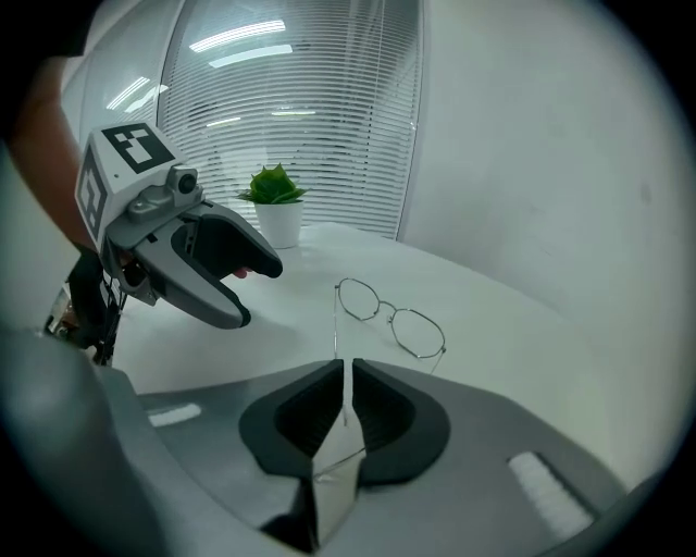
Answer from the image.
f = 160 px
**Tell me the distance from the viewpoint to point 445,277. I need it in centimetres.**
30.5 cm

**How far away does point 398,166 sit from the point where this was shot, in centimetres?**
54.1 cm

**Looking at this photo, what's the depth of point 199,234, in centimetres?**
12.5 cm

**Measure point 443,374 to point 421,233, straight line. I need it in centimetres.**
61.6 cm

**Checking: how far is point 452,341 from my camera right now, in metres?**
0.172 m

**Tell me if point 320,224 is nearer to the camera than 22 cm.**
no

